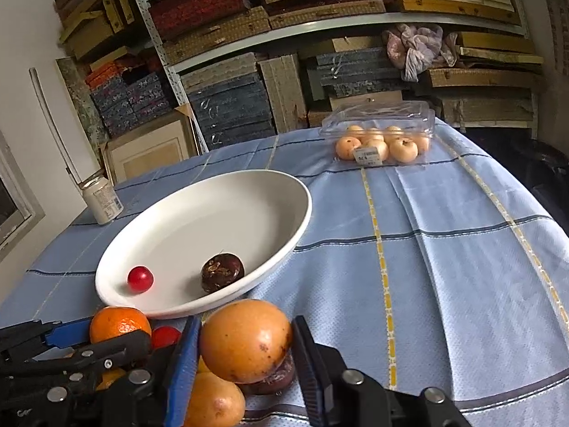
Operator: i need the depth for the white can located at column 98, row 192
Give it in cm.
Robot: Looks like 48.1 cm.
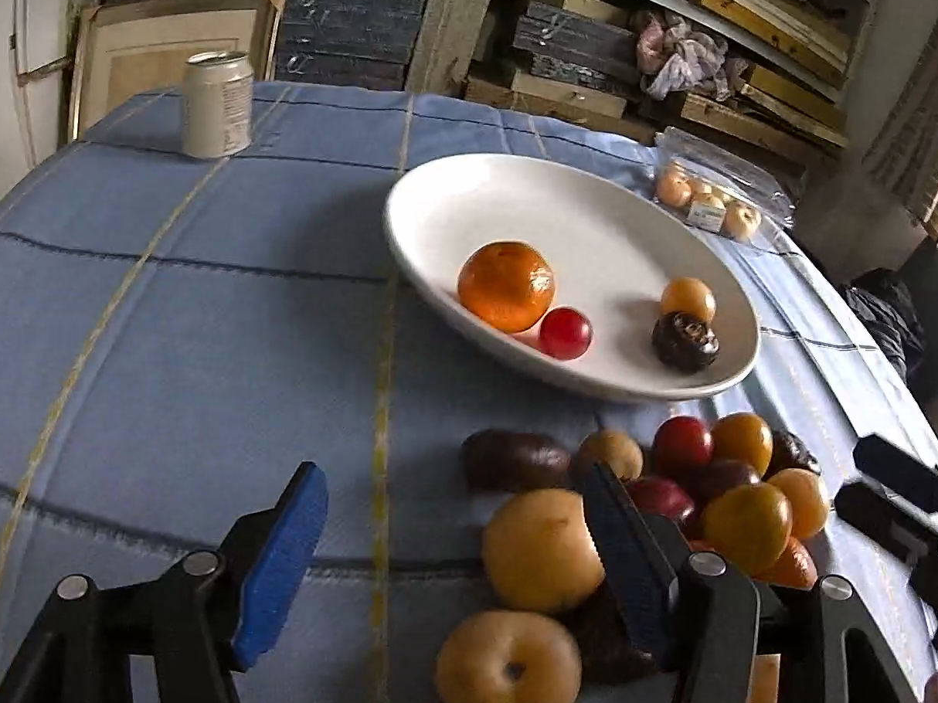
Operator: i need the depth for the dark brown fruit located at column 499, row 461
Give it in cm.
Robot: Looks like 16.5 cm.
